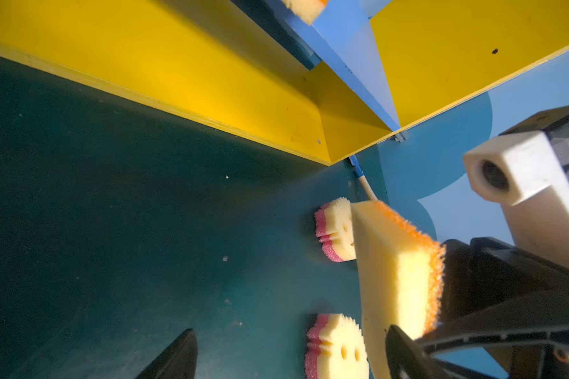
Suppose a hand presses on the camera-view left side of the orange-topped sponge at <399, 257> and shoves it sideways; will the orange-topped sponge at <399, 257> go toward the gripper or away from the gripper?
Away from the gripper.
Which direction, left or right, do you sweep the round smiley sponge at <335, 358> to get it farther from the gripper, as the camera sees it?
Right.
If you scatter-plot the objects' pixel coordinates on matplotlib's default y-up axes without inverting them, which of the round smiley sponge at <335, 358> or the orange-topped sponge at <399, 257> is plotted higher?
The round smiley sponge.
From the camera's view, to which side is the gripper displaced from the orange-topped sponge at <399, 257>, left or right?
Left.
